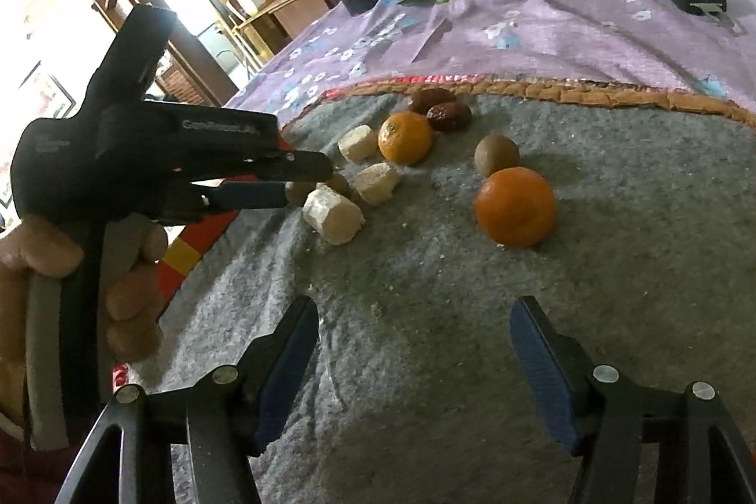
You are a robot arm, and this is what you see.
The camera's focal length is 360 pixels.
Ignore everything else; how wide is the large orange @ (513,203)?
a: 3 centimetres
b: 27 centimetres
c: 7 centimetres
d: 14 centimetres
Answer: a: 3 centimetres
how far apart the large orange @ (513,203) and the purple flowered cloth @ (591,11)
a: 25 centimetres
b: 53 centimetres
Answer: a: 25 centimetres
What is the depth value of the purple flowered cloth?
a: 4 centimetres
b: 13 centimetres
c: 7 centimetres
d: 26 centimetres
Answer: d: 26 centimetres
